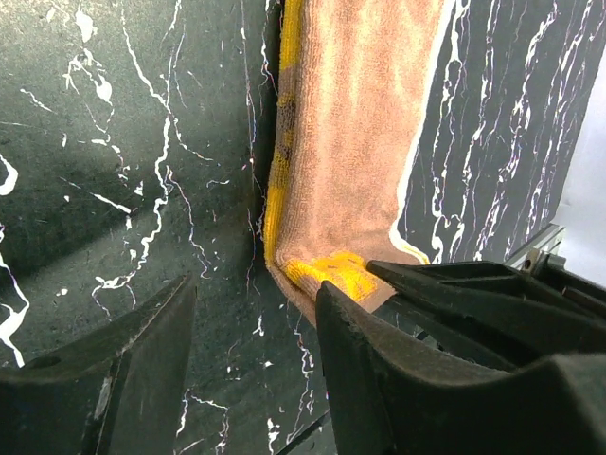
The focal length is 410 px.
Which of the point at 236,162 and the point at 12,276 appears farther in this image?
the point at 236,162

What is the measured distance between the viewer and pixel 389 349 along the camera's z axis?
82 mm

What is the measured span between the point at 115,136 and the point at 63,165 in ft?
0.075

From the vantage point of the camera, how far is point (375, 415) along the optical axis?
67mm

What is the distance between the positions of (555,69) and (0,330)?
55.5cm

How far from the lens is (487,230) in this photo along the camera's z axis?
48.9 cm

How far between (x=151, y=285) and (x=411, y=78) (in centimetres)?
19.7

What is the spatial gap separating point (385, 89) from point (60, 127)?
178 mm

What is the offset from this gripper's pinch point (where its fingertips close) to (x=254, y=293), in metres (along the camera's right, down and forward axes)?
(-0.011, 0.019, 0.093)

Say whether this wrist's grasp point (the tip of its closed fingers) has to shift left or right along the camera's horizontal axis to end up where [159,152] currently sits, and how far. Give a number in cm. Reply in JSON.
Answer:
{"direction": "left", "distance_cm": 4.3}

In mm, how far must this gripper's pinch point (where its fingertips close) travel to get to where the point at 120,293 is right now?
71

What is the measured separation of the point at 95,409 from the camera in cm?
5.7

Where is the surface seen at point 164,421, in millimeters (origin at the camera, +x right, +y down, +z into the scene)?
(-34, 48, 98)

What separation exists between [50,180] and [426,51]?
229mm

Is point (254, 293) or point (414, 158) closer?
point (254, 293)

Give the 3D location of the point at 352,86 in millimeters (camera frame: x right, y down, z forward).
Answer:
(26, -76, 225)

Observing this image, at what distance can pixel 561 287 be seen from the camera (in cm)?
23.0

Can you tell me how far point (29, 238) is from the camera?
14.2 centimetres

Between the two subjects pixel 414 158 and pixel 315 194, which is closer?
pixel 315 194

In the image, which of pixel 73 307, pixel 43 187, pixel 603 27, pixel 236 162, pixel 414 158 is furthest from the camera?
pixel 603 27

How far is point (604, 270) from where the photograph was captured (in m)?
0.706

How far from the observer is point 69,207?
0.149 m

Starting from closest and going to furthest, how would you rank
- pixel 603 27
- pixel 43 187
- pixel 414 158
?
pixel 43 187 < pixel 414 158 < pixel 603 27

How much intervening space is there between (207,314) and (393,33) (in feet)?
0.617

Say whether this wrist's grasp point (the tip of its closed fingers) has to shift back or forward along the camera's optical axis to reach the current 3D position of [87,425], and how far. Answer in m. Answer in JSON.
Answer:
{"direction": "back", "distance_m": 0.093}

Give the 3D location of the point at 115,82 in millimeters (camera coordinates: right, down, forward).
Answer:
(-71, -55, 148)

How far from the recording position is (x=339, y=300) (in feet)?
0.376
